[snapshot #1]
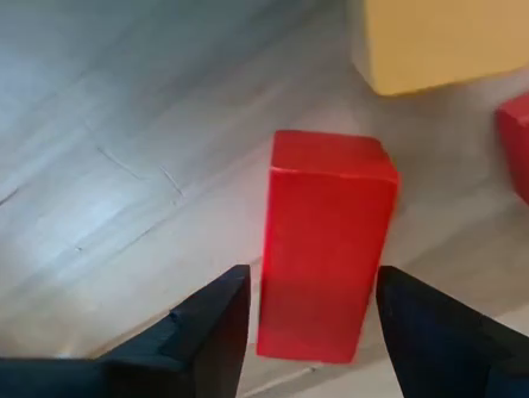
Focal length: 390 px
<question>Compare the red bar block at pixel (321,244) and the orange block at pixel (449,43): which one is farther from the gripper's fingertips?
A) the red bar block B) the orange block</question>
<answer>B</answer>
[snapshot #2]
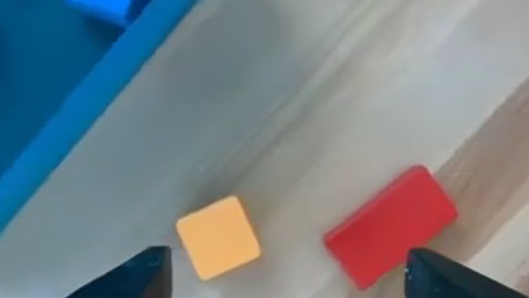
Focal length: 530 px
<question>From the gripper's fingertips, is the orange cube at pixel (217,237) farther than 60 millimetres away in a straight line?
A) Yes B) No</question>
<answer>A</answer>
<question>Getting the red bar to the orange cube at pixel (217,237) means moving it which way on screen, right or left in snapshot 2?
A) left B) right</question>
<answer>A</answer>
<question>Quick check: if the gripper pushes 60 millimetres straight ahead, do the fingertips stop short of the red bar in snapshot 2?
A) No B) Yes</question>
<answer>B</answer>
